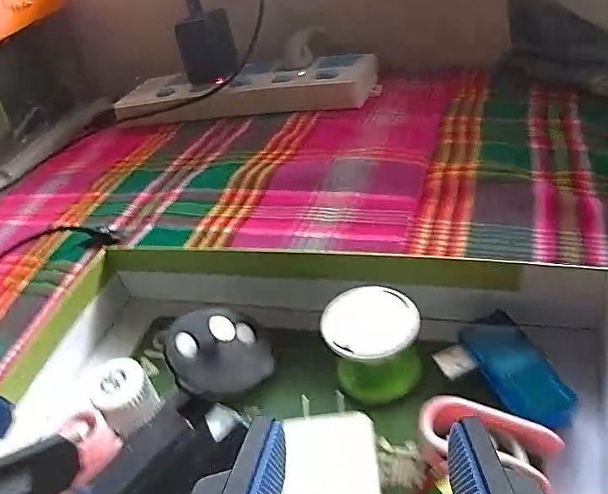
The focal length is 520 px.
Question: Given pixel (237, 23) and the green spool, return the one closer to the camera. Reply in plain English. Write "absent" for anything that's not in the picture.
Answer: Of the green spool and pixel (237, 23), the one nearer the lens is the green spool.

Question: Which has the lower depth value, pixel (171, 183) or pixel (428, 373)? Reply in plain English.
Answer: Comparing pixel (171, 183) with pixel (428, 373), the nearer to the camera is pixel (428, 373).

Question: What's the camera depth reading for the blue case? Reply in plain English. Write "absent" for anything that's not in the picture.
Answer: Seen from the camera, the blue case lies at a depth of 0.172 m.

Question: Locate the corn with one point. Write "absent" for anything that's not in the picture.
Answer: absent

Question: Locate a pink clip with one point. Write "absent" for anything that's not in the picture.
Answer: (90, 440)

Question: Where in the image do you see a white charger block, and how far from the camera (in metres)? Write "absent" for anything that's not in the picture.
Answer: (328, 487), 0.148 m

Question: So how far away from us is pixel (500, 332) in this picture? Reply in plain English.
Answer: From the lens, pixel (500, 332) is about 0.187 m away.

